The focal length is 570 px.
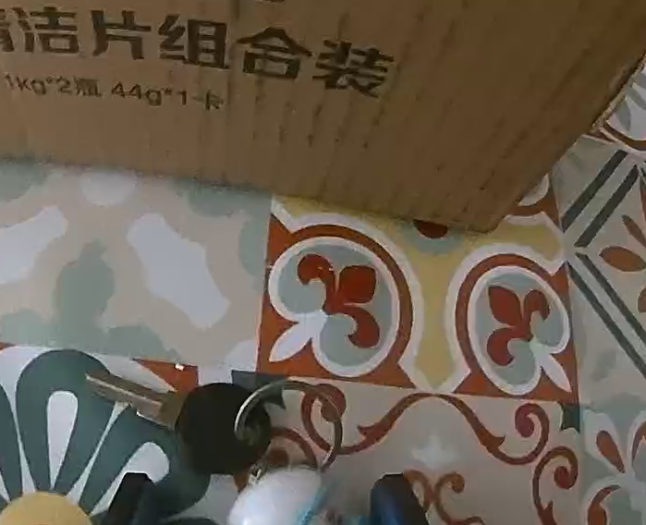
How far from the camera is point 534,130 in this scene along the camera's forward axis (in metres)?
0.114

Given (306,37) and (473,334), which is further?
(473,334)

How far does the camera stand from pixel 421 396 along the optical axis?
13.9 cm

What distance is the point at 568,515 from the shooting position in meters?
0.133

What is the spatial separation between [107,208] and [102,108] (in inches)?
1.32

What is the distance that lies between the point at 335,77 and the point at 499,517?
11.1 cm

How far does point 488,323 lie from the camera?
152mm

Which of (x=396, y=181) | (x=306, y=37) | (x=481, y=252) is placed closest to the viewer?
(x=306, y=37)

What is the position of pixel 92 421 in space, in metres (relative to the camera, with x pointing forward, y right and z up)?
(0.121, -0.054, -0.036)

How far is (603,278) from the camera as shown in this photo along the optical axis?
0.168 metres

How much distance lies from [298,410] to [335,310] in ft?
0.091

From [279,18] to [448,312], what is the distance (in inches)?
3.53

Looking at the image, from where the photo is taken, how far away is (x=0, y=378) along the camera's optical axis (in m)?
0.121

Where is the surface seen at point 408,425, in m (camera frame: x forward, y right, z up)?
(0.136, 0.022, -0.040)

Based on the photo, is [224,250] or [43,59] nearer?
[43,59]

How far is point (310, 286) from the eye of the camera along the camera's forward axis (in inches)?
5.73

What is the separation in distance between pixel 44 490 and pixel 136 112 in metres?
0.090

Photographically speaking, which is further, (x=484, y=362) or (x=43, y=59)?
(x=484, y=362)

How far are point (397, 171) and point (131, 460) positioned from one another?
9.2 centimetres

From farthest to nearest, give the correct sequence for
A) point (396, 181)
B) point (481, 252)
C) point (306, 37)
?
point (481, 252) > point (396, 181) > point (306, 37)

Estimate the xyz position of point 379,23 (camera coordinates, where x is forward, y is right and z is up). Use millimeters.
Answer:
(94, 11, 42)

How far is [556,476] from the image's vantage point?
0.137m

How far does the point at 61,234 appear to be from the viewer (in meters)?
0.140
